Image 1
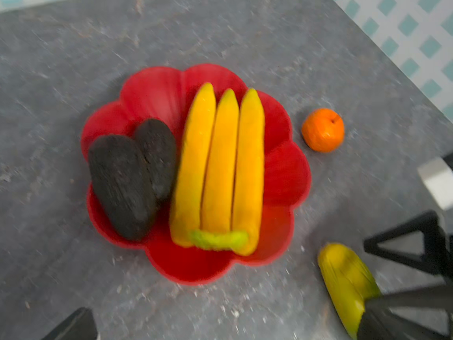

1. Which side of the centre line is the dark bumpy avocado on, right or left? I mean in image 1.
Left
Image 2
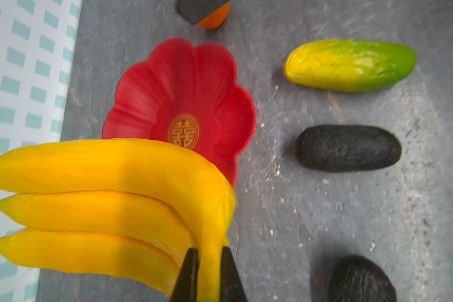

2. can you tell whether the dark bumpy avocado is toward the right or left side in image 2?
Right
